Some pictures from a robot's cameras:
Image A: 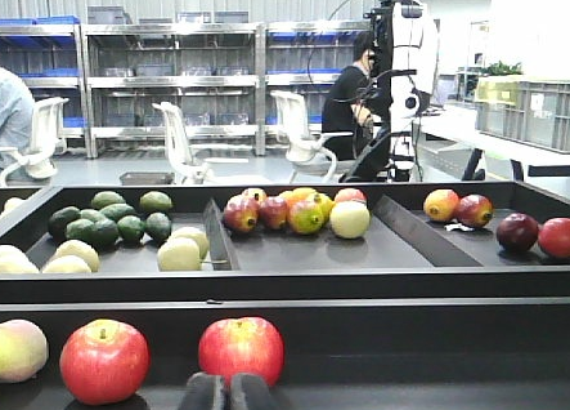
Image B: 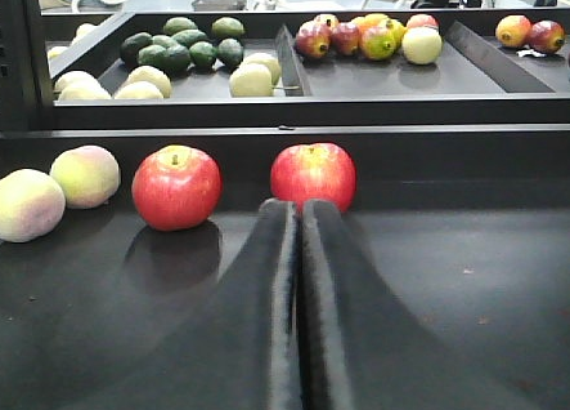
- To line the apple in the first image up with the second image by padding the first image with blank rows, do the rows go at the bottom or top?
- bottom
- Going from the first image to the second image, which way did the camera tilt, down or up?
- down
